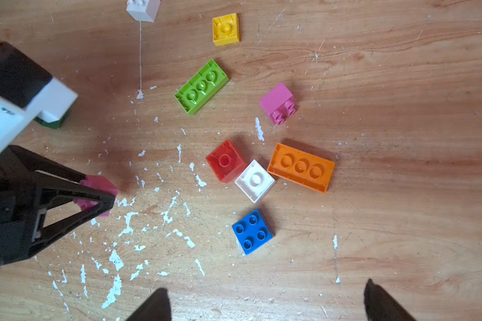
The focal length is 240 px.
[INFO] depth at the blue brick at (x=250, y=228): 24.3 centimeters
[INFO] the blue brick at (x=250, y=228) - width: 3.3 centimeters
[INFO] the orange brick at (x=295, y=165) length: 6.5 centimeters
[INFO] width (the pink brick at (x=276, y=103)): 3.1 centimeters
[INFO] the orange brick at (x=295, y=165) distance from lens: 25.0 centimeters
